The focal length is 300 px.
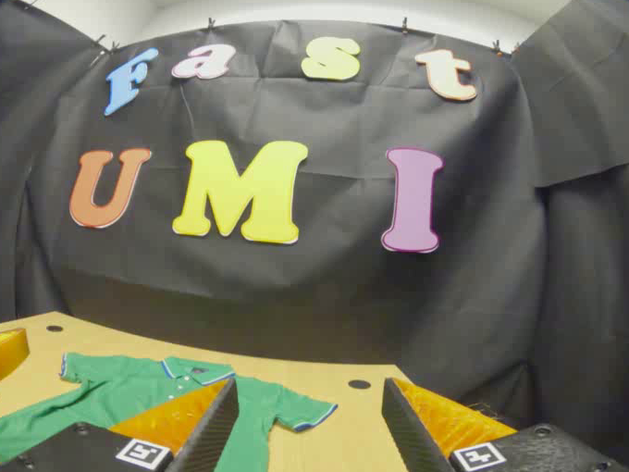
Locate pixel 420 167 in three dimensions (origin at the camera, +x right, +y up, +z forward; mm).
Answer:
(278, 210, 730)

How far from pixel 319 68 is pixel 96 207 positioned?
2.944 feet

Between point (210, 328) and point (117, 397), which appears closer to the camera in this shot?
point (117, 397)

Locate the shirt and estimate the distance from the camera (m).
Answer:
(137, 395), 0.401 m

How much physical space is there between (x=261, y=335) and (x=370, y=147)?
25.85 inches

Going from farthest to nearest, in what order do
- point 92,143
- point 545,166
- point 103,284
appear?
point 92,143 → point 103,284 → point 545,166

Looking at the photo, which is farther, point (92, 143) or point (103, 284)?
point (92, 143)

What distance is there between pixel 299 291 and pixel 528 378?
2.342 ft

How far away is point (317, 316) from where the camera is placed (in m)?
0.748

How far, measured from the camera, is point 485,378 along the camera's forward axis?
2.101ft

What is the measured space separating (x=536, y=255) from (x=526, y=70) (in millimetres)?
746

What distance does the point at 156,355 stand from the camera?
623mm

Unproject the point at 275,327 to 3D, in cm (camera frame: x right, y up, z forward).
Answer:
(-10.4, -27.2, 74.4)

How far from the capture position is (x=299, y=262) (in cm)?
74.0

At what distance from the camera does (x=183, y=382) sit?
497mm

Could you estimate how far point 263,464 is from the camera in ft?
0.946

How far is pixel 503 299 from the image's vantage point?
2.191 feet

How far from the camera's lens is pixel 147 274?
727 millimetres
